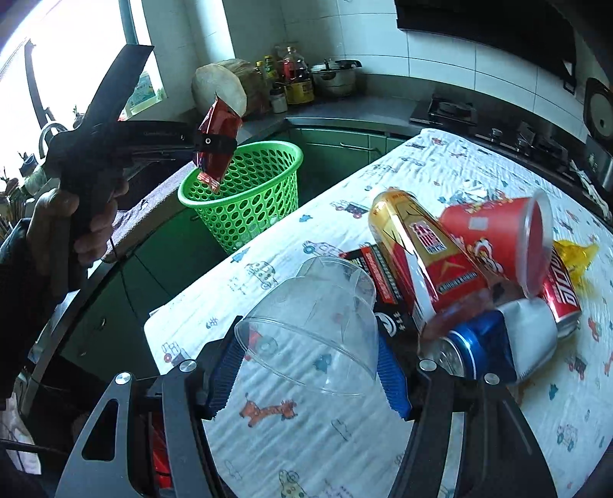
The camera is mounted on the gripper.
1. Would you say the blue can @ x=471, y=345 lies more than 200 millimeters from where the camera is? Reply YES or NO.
NO
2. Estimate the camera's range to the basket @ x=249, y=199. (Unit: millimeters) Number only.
388
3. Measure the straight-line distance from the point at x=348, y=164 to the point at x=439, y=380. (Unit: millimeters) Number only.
843
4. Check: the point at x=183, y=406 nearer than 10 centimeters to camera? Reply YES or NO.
YES
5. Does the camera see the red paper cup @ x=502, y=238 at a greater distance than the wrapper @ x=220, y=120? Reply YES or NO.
NO
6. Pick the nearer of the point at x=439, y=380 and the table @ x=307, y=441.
point at x=439, y=380
